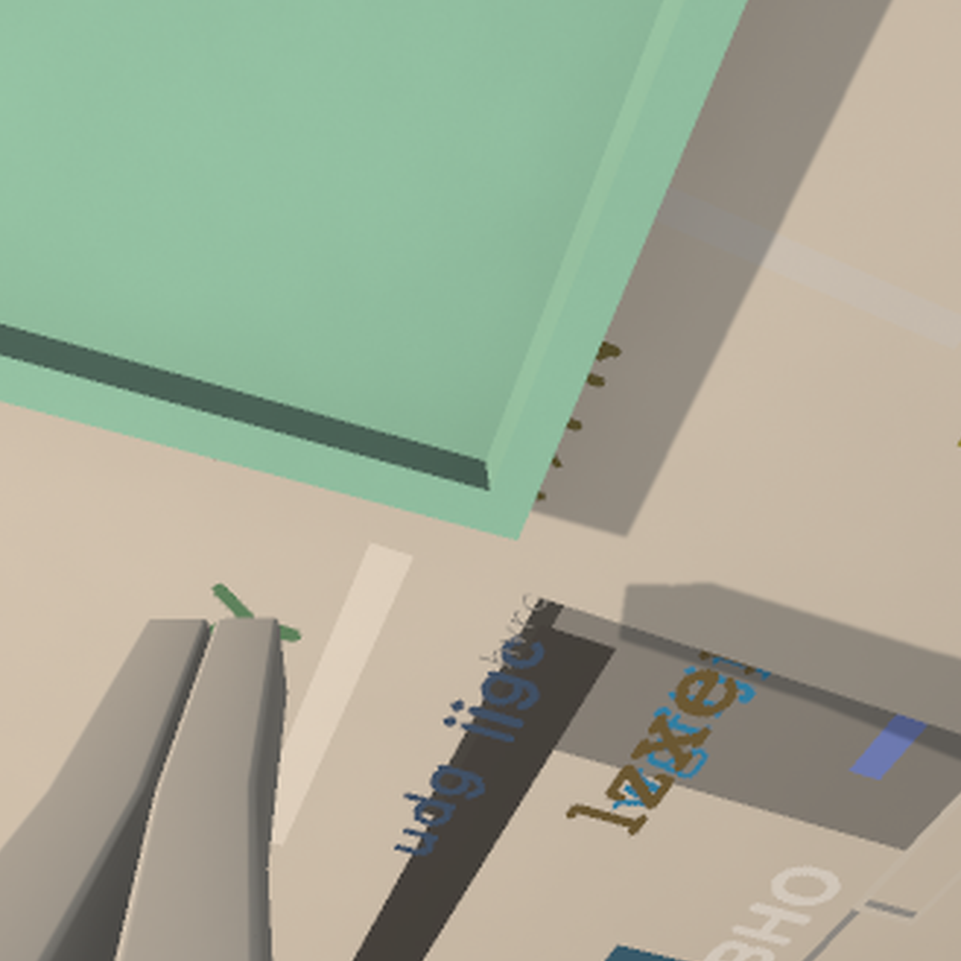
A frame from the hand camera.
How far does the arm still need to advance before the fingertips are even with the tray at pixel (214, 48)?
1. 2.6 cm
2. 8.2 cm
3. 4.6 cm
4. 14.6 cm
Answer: 3.
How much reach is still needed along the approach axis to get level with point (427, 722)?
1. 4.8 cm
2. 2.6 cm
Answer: 1.
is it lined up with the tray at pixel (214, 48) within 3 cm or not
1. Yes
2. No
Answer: 2.
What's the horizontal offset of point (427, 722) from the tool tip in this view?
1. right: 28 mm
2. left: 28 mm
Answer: 1.
